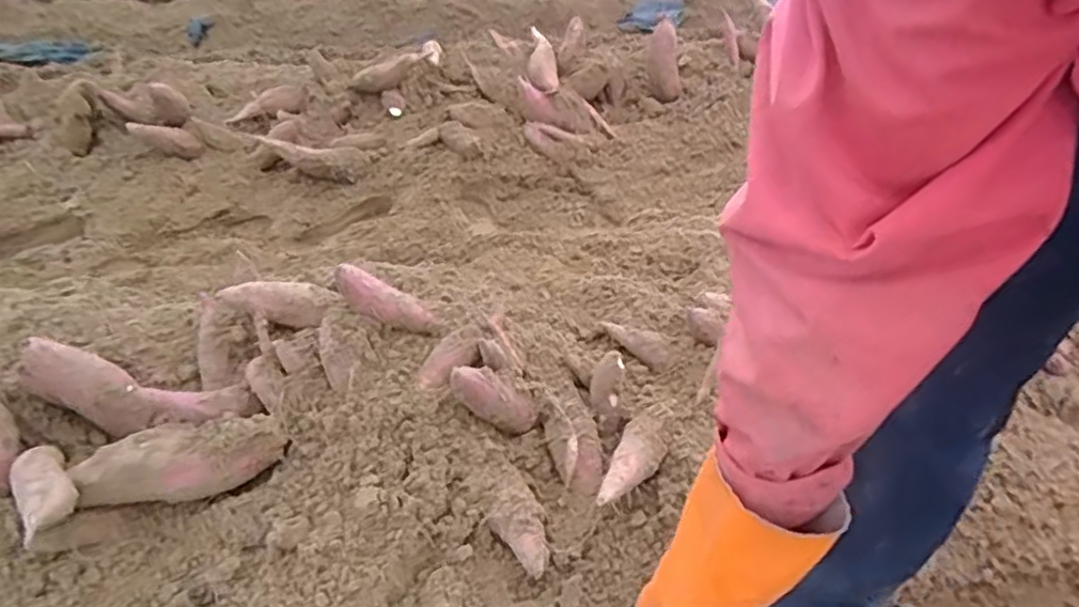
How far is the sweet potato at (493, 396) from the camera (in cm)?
83.5
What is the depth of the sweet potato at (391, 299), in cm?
87.1
